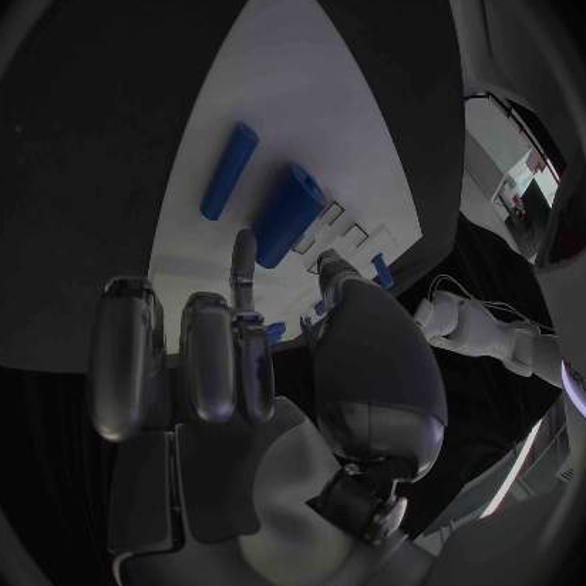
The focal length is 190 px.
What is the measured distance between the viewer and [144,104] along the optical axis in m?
0.057

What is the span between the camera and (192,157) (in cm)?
8.8

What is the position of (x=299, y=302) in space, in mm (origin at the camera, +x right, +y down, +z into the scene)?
(10, 12, 314)

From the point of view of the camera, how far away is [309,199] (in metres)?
0.113

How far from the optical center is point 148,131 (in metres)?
0.067

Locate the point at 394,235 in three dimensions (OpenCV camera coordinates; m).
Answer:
(0.157, -0.069, 0.269)

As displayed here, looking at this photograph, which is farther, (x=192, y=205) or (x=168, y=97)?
(x=192, y=205)

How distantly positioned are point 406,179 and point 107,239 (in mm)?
282

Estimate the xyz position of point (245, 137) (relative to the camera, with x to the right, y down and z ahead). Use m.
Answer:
(-0.023, -0.063, 0.083)

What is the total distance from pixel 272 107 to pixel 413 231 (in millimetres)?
297

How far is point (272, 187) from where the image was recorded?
0.424 feet

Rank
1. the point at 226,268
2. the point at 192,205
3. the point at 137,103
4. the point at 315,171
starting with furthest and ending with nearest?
the point at 226,268
the point at 315,171
the point at 192,205
the point at 137,103

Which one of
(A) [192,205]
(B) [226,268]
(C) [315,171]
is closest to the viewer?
(A) [192,205]

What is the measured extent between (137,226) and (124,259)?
34mm

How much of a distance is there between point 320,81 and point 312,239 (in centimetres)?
11.0

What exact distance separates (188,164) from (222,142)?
0.072 feet

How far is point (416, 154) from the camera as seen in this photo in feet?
0.516

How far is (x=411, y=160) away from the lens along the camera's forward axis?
0.162 m

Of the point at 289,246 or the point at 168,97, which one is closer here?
the point at 168,97

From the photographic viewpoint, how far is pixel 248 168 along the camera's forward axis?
0.361 feet

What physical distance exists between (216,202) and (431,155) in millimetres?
228

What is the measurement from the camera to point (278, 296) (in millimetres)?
263

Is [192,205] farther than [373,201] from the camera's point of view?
No
